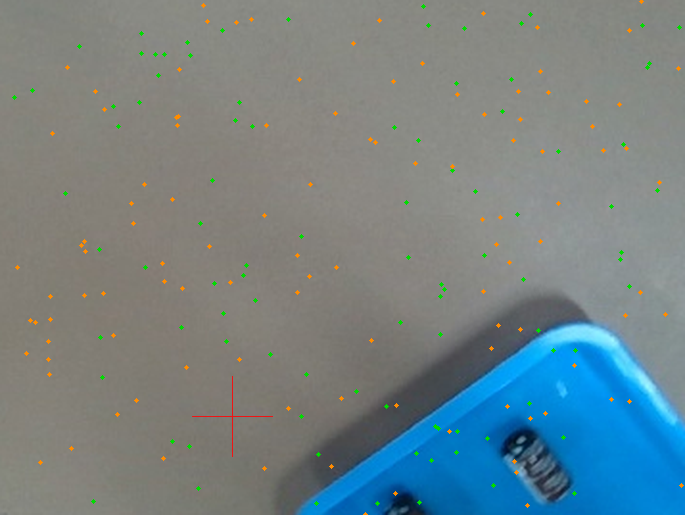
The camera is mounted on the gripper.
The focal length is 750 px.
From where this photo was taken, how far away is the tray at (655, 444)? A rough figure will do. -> 55 centimetres.
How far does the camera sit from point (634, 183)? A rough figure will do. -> 50 centimetres.
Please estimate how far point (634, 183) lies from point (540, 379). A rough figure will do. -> 15 centimetres.
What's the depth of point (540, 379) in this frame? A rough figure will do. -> 53 centimetres.
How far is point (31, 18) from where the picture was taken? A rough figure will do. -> 44 centimetres.
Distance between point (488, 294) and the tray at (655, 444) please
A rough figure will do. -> 17 centimetres.
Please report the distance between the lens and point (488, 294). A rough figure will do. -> 51 centimetres.
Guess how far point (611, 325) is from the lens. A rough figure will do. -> 52 centimetres.
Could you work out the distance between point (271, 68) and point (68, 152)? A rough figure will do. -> 14 centimetres.
